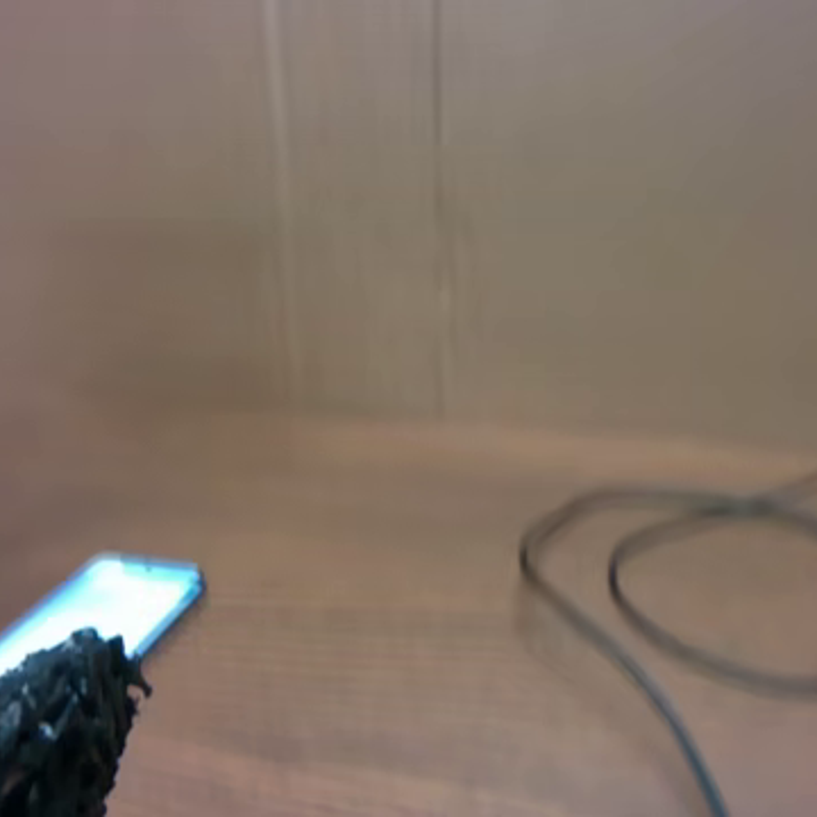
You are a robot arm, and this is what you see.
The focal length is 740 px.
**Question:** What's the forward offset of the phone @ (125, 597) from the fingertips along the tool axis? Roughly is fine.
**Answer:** Still 26 centimeters.

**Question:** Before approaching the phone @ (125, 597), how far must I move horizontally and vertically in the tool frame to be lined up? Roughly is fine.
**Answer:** Aligning the claw with the phone @ (125, 597) in the gripper frame takes 21 centimeters to the left and 20 centimeters down.

